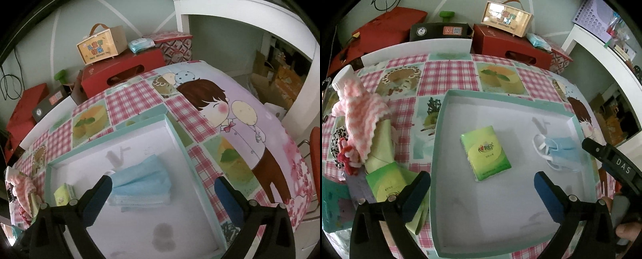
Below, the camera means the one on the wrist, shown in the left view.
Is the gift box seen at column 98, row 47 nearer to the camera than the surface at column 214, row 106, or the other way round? surface at column 214, row 106
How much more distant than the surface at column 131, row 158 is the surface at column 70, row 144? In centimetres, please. 4.4
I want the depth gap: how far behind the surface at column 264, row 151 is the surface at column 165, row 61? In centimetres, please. 33.0
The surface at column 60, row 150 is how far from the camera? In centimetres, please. 24.1
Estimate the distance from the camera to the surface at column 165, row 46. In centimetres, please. 42.9
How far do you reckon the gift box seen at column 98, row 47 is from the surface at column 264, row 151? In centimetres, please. 64.1
